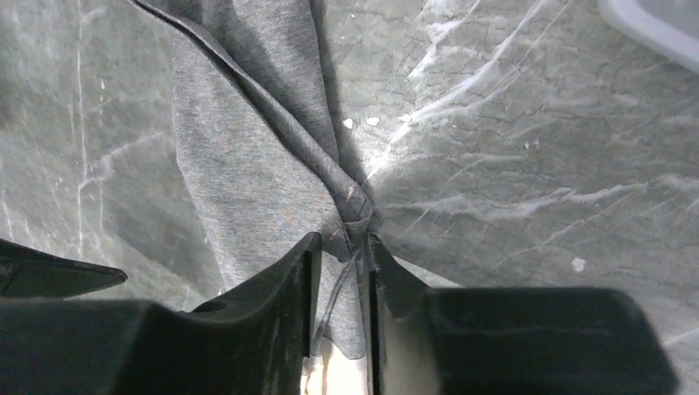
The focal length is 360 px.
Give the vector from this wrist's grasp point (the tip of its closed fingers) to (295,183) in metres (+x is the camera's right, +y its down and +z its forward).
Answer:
(-0.020, -0.024, 0.003)

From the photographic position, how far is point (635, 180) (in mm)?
99

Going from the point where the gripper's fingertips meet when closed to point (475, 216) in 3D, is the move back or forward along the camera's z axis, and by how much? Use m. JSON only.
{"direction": "back", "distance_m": 0.022}

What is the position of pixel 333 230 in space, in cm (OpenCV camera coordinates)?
(-1.0, 1.4, 15.2)

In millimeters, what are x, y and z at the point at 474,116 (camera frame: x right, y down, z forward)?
(38, -25, 114)

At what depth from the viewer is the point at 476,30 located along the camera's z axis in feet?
0.342

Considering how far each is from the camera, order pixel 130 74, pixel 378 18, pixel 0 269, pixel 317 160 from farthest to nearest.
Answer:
pixel 0 269 → pixel 130 74 → pixel 317 160 → pixel 378 18

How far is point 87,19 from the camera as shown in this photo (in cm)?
19.7

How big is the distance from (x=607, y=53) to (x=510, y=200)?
49mm

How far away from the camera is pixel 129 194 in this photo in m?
0.252

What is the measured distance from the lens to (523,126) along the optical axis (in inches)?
4.25

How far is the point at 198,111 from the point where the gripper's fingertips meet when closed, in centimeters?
8.9

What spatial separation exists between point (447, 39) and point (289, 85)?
60mm

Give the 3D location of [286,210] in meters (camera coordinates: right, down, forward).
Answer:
(-0.031, 0.006, 0.161)

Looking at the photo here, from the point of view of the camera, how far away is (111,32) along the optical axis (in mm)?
191

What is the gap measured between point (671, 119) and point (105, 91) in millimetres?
268

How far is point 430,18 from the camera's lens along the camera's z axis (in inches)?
4.30

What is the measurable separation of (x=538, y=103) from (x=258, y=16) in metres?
0.102

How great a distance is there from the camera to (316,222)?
15.5 centimetres

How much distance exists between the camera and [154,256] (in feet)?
0.886

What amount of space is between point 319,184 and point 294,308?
2.51 inches

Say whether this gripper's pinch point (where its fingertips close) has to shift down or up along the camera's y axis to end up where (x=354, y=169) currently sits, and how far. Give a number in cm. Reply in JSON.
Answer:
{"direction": "up", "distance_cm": 3.0}

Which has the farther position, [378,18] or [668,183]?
[378,18]

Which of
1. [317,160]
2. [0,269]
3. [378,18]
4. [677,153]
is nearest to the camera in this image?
[677,153]

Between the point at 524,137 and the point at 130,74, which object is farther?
the point at 130,74

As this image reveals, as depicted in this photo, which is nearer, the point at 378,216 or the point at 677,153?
the point at 677,153

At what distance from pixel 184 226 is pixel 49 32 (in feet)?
0.486
